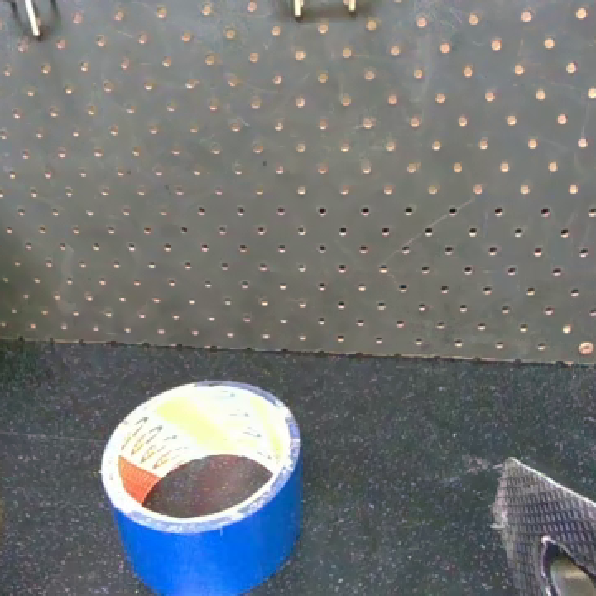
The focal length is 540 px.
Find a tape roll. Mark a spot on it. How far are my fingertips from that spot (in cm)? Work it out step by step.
Where the fingertips would meet: pixel (248, 470), depth ≈ 9.9 cm
Tape roll: pixel (204, 447), depth ≈ 30.1 cm
Forward = object depth − fingertip depth = 30.1 − 9.9 = 20.2 cm
Right of the fingertips ≈ -2.4 cm
Down from the fingertips ≈ 5.0 cm
Straight-line distance = √(forward² + right² + down²) = √(20.2² + (-2.4)² + 5.0²) = 20.9 cm
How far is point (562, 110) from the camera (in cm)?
28.8
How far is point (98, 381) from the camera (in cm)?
37.2
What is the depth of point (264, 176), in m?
0.334
